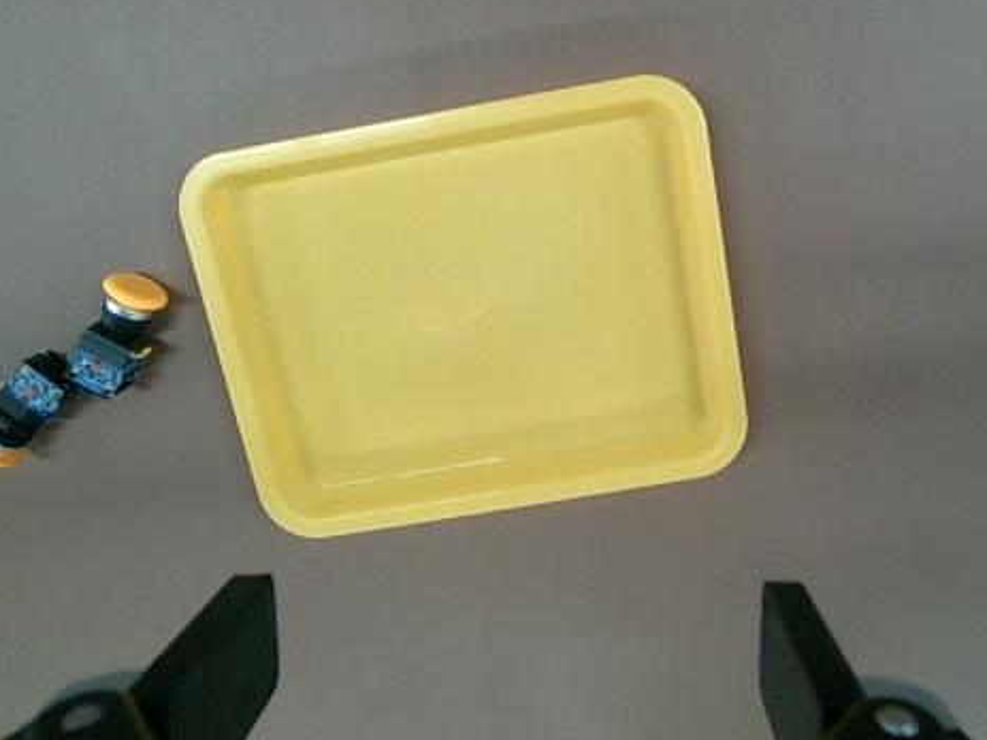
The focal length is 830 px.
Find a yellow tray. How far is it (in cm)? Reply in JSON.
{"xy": [472, 316], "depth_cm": 55.6}
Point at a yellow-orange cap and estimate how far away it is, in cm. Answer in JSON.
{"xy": [139, 295], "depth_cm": 53.3}
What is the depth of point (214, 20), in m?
0.517
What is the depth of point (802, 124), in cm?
52.9
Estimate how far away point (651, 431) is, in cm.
57.7
